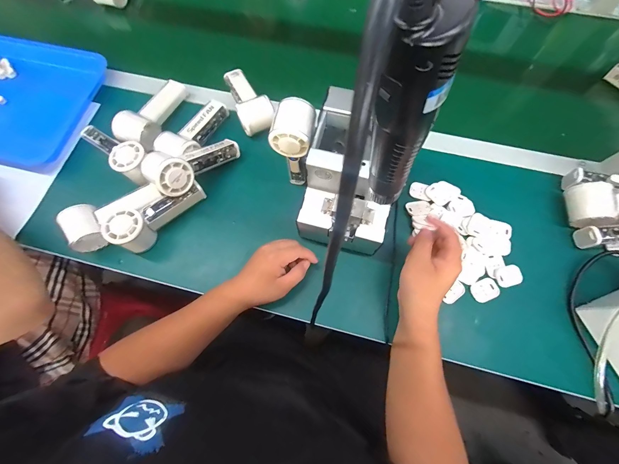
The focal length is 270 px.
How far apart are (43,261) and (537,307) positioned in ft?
3.17

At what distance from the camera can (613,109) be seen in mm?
547

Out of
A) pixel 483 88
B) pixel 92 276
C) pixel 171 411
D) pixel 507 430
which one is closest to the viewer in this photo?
pixel 171 411

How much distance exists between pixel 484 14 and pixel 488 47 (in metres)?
0.09

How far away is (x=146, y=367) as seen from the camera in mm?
353

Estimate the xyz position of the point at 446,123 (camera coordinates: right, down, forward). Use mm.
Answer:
(491, -390, 976)

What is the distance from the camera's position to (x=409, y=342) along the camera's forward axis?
34.3 cm

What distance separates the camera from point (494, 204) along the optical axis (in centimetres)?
54.8

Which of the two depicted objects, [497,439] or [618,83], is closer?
[618,83]

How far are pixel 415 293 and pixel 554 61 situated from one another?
85.4 centimetres

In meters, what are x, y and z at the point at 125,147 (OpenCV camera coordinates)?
(-0.305, -0.140, 0.453)

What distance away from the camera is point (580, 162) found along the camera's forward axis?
479 millimetres

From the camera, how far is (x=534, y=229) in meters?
0.49

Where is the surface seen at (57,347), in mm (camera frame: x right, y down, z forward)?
(-528, 242, 573)

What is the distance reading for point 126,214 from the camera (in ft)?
1.36

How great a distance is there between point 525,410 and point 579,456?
7.06 inches

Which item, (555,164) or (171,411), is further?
(555,164)

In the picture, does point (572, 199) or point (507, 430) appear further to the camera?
point (507, 430)

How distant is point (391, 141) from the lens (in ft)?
0.59

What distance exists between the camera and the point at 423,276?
1.126ft

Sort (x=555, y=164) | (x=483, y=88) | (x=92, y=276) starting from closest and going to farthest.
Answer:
(x=555, y=164) < (x=92, y=276) < (x=483, y=88)

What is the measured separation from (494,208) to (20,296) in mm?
814

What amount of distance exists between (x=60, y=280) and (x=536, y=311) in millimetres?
966
